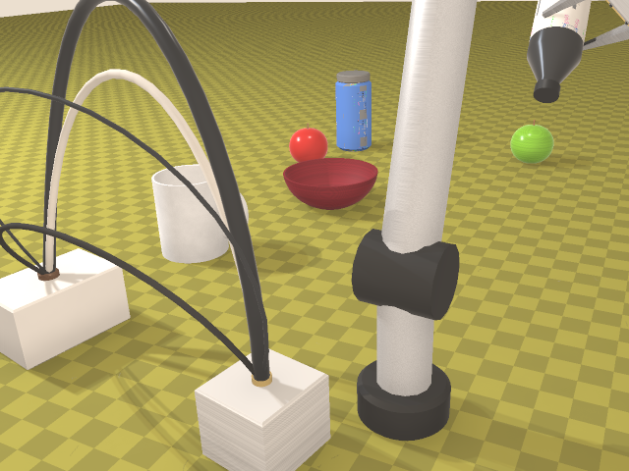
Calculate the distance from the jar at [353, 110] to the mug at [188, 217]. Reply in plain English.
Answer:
The segment joining the jar at [353, 110] and the mug at [188, 217] has a length of 54.9 centimetres.
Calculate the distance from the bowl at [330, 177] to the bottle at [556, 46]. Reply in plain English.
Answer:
The segment joining the bowl at [330, 177] and the bottle at [556, 46] has a length of 42.5 centimetres.
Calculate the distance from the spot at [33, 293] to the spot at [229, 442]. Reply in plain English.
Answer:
The segment joining the spot at [33, 293] and the spot at [229, 442] has a length of 28.0 centimetres.
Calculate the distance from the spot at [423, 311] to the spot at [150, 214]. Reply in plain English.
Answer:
The segment joining the spot at [423, 311] and the spot at [150, 214] has a length of 64.4 centimetres.
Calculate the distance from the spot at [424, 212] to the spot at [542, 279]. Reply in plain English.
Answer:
The segment joining the spot at [424, 212] and the spot at [542, 279] has a length of 36.3 centimetres.
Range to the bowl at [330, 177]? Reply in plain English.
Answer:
In camera coordinates, the bowl at [330, 177] has a depth of 108.2 centimetres.
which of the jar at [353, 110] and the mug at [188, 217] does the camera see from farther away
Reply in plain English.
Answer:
Out of the jar at [353, 110] and the mug at [188, 217], the one further from the camera is the jar.
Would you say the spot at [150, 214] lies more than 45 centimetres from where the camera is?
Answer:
yes
